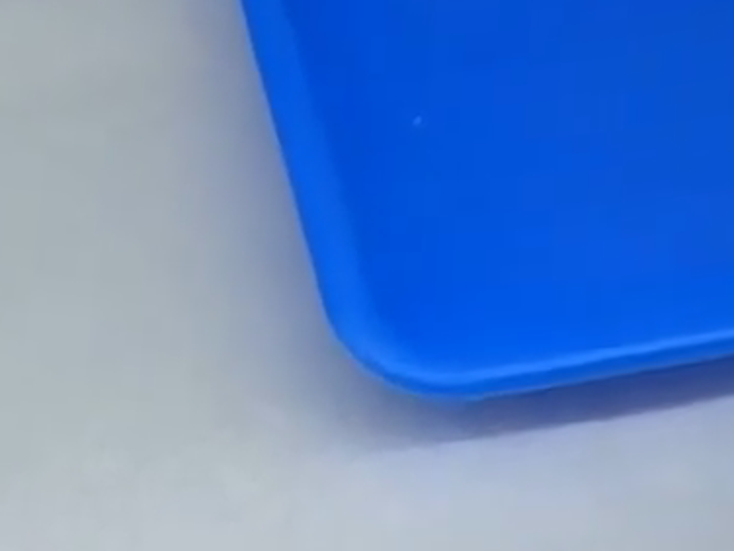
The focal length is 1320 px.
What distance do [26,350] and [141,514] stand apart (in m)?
0.056

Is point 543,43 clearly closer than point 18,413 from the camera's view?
No

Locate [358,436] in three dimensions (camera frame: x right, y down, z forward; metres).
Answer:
(-0.002, 0.040, 0.328)

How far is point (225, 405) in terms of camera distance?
0.329 metres

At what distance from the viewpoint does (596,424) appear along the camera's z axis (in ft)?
1.134

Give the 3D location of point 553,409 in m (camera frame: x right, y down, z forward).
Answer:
(0.048, 0.035, 0.348)

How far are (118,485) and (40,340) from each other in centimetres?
4.7

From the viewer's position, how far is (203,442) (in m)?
0.322

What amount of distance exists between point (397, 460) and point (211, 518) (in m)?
0.048

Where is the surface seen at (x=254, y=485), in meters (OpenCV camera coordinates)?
(-0.027, 0.050, 0.316)

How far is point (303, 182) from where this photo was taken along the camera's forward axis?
0.339m

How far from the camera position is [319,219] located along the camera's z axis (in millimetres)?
333

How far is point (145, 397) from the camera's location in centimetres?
32.9

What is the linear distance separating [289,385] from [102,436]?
0.049m

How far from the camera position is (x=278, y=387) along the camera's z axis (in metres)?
0.333

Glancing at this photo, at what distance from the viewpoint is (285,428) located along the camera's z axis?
1.071ft

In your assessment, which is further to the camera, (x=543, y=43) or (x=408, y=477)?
(x=543, y=43)

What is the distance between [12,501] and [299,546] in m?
0.069

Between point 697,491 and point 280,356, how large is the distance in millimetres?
109

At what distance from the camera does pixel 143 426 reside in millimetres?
324
